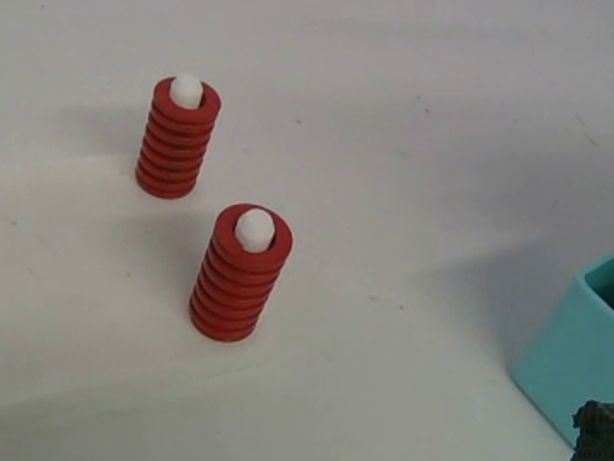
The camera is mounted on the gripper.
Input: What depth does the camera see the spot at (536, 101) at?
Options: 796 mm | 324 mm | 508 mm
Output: 508 mm
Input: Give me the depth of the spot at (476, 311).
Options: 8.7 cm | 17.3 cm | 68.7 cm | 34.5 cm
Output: 34.5 cm
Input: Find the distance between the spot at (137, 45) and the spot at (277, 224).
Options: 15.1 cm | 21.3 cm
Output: 21.3 cm
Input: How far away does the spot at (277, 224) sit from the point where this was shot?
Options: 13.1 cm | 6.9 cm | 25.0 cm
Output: 25.0 cm
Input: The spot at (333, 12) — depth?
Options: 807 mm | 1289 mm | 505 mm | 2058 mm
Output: 505 mm
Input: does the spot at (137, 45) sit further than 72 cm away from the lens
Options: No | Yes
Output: No
